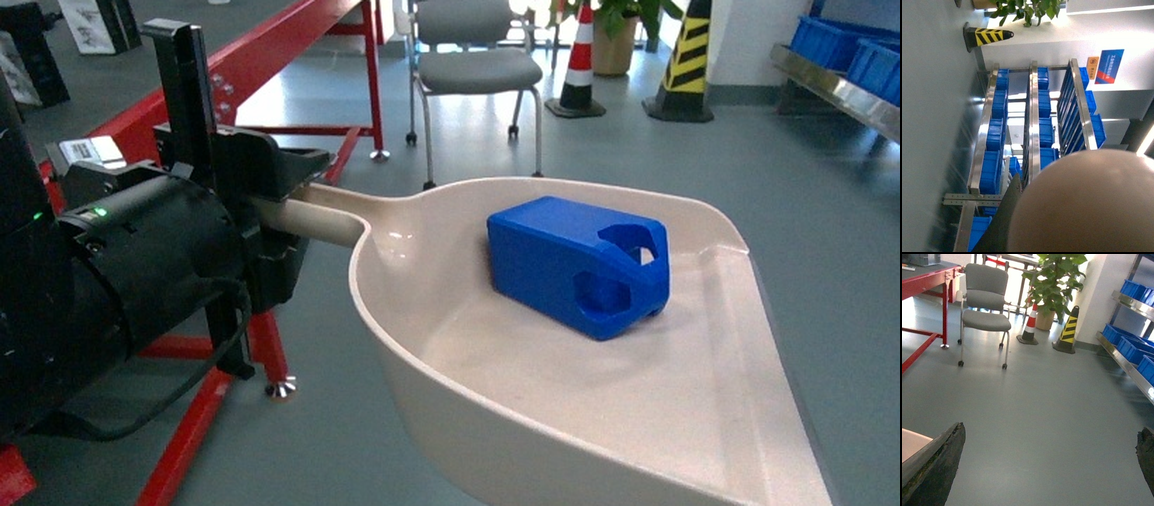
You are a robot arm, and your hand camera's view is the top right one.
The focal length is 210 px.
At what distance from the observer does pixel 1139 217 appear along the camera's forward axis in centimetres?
6.9

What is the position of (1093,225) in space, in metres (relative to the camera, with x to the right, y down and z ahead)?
(0.021, 0.032, 0.069)

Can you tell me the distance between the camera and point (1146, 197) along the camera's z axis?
0.239 feet

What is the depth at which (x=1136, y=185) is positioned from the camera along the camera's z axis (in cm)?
7.6

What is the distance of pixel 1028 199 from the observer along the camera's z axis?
0.276ft

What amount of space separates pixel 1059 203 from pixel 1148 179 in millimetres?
33

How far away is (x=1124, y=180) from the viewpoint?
77 millimetres

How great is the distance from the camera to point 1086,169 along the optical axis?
0.083 meters

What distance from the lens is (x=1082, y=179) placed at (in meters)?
0.080

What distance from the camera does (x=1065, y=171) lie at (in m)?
0.085

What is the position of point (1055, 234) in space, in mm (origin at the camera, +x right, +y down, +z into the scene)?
(9, 36, 70)

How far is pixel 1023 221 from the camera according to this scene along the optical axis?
79 millimetres

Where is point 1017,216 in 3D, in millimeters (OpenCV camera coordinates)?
(-4, 36, 82)
